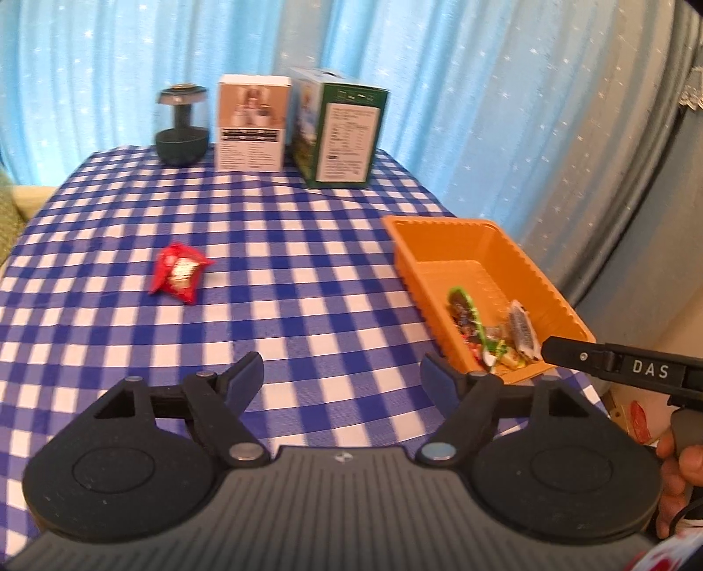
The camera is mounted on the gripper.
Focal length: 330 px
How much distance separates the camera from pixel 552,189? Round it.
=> From the lens, pixel 552,189 is about 101 cm away.
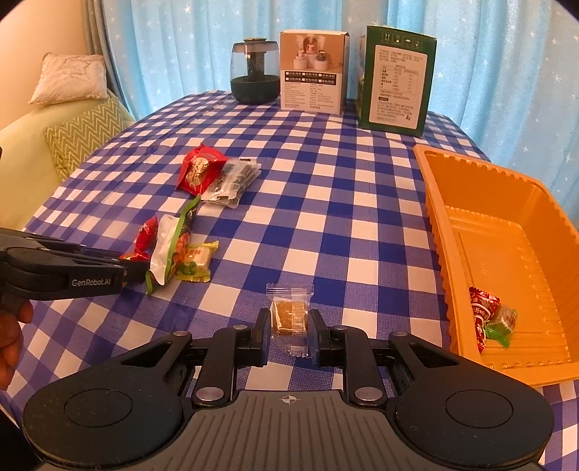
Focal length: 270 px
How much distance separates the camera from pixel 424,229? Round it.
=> From the lens, pixel 424,229 is about 27 cm away.
